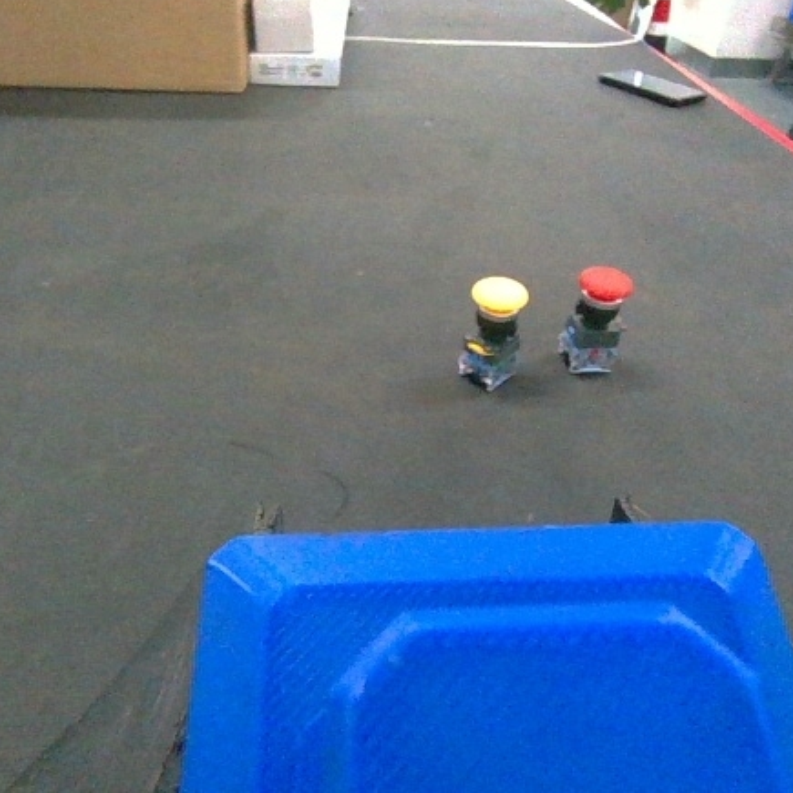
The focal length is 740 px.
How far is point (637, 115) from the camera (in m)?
1.119
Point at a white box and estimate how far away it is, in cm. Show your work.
Position in the image: (281, 8)
Edge pixels: (254, 9), (310, 9)
Size in the image = 310 - 254 = 56 px
Real size ≈ 8.4 cm
Depth = focal length · real size / size in the image = 740 · 8.4 / 56 = 111.0 cm
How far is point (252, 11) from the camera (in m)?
1.116
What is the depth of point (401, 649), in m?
0.062
